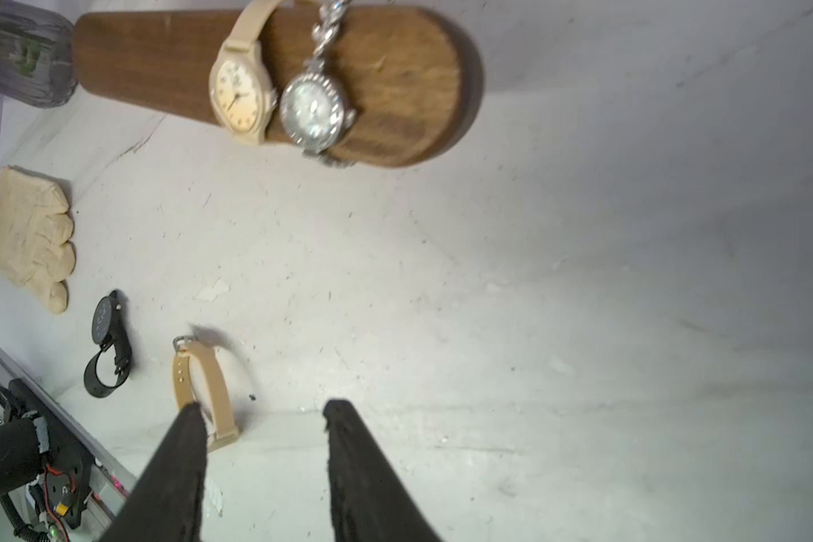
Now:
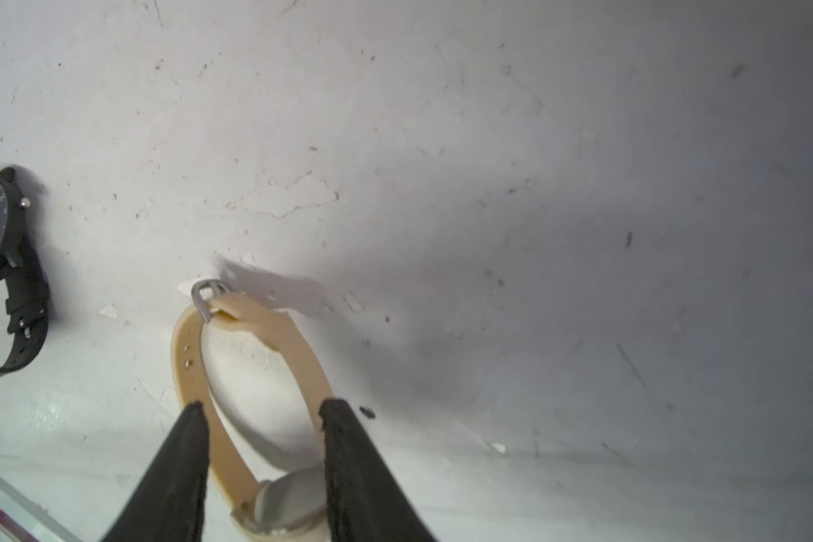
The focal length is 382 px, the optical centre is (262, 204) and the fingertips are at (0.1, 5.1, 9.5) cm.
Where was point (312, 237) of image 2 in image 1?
[223, 310]
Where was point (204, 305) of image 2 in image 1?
[176, 346]
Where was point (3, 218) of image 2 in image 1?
[109, 315]
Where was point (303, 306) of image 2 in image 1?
[223, 344]
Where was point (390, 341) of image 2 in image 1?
[256, 358]
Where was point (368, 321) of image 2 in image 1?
[247, 349]
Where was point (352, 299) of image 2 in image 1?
[240, 339]
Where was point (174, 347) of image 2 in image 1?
[172, 373]
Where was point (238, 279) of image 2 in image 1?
[199, 333]
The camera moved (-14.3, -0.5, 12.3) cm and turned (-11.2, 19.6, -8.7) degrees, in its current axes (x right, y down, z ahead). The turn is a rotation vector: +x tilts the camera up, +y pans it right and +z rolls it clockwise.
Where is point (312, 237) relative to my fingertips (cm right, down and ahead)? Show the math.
Match in image 1: (223, 310)
Lens distortion: small
Without the rotation = (223, 310) rotated by (11.2, -19.6, 8.7) degrees = (73, 221)
Disparity in x = 73 - 312 = -239 px
Pixels from centre = 73 - 262 = -189 px
Depth = (focal length * move right - pixels from centre * move ahead) / disparity = (382 * (-14.3) - (-189) * 12.3) / (-239) = (-5462.6 - (-2324.7)) / (-239) = -3137.9 / (-239) = 13.1 cm
Right of the camera = (x - centre x) * depth / focal length = (312 - 262) * 13.1 / 382 = 1.7 cm
Down from the camera = (y - centre y) * depth / focal length = (237 - 204) * 13.1 / 382 = 1.1 cm
Offset = (right, down, depth) - fingertips = (1.7, 1.1, 13.1) - (0.1, 5.1, 9.5) = (1.6, -4.0, 3.6) cm
Is that point where the fingertips would close? no
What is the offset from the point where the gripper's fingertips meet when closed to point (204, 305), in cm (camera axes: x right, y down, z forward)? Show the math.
Match in image 1: (176, 346)
Lens distortion: small
Without the rotation = (176, 346) rotated by (11.2, -19.6, 8.7) degrees = (12, 254)
Disparity in x = 12 - 204 = -192 px
Pixels from centre = 12 - 262 = -250 px
Depth = (focal length * move right - pixels from centre * move ahead) / disparity = (382 * (-14.3) - (-250) * 12.3) / (-192) = (-5462.6 - (-3075)) / (-192) = -2387.6 / (-192) = 12.4 cm
Right of the camera ~ -1.9 cm
Down from the camera ~ 3.1 cm
Offset = (right, down, depth) - fingertips = (-1.9, 3.1, 12.4) - (0.1, 5.1, 9.5) = (-2.0, -2.0, 2.9) cm
Is that point where the fingertips would close? no
